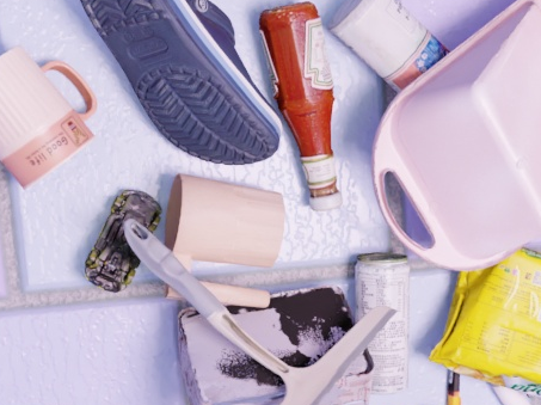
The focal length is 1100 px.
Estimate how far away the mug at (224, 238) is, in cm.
108.1
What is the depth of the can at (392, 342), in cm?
117.0
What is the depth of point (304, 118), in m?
1.073
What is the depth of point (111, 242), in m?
1.067
